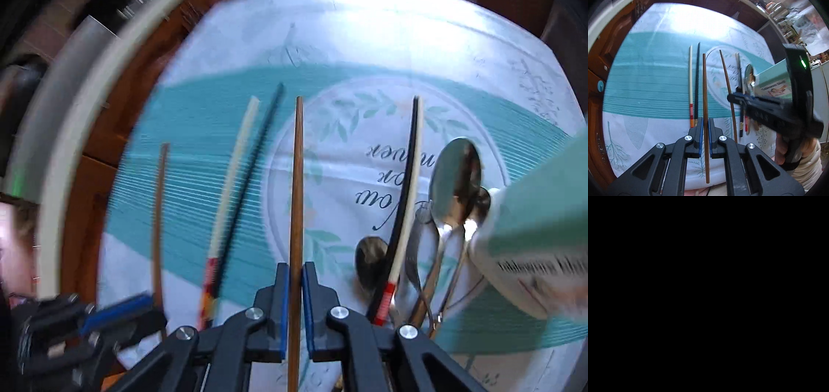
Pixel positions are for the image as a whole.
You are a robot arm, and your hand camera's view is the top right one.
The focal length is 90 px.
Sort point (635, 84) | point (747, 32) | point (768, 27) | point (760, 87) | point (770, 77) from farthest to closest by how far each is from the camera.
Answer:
point (768, 27)
point (747, 32)
point (760, 87)
point (770, 77)
point (635, 84)

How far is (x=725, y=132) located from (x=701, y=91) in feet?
0.36

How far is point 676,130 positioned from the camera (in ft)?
0.54

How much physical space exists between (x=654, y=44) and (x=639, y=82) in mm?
105

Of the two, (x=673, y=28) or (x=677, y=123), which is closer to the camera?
(x=677, y=123)

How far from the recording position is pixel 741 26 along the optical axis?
1.145 ft

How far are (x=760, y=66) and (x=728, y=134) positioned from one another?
28.7 centimetres

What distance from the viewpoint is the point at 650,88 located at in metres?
0.16

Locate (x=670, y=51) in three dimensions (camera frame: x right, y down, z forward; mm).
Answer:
(-88, -104, 194)

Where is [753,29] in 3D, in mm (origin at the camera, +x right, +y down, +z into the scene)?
(516, -732, 746)

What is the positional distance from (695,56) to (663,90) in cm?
11.3

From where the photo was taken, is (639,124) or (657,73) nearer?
(639,124)

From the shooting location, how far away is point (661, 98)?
0.553 ft

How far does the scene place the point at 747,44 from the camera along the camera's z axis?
32.0 cm

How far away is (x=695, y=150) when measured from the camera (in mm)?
66

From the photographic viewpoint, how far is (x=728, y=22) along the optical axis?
12.39 inches

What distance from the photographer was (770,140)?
0.25m

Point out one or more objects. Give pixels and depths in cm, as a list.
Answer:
- teal-striped placemat [651, 84]: 16.6 cm
